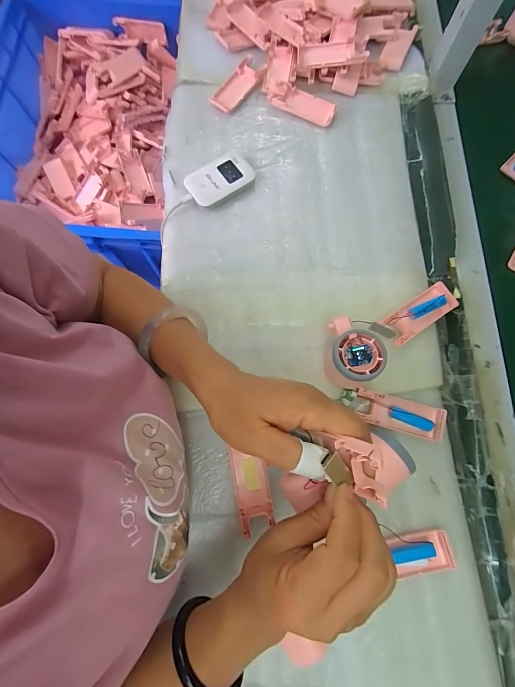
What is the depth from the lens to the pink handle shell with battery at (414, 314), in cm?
41.4
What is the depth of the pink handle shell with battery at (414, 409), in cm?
38.6
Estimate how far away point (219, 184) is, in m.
0.460
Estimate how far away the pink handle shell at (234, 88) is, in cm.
51.1
